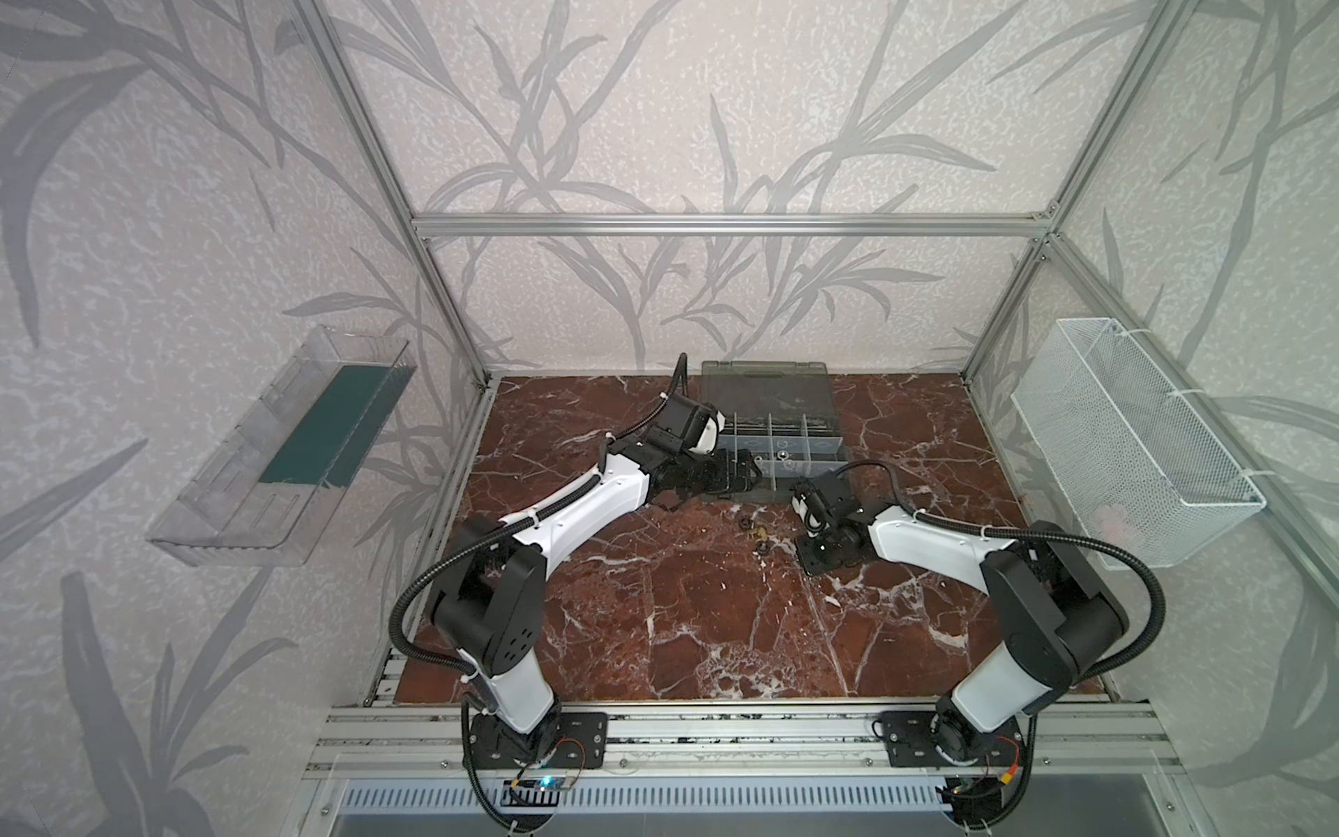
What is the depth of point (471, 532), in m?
0.48
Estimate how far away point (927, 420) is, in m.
1.15
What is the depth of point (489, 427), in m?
1.15
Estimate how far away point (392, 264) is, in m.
0.94
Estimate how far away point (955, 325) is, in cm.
119.1
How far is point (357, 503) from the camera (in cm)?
85.2
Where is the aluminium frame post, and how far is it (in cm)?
(1002, 312), 111.4 cm
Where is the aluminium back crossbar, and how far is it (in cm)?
(1001, 225), 96.9 cm
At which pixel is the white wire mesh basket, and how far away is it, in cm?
(1163, 499), 61.4 cm
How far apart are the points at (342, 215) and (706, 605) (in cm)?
86.9
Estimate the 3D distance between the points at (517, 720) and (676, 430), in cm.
39.8
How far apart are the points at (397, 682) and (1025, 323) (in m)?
1.35
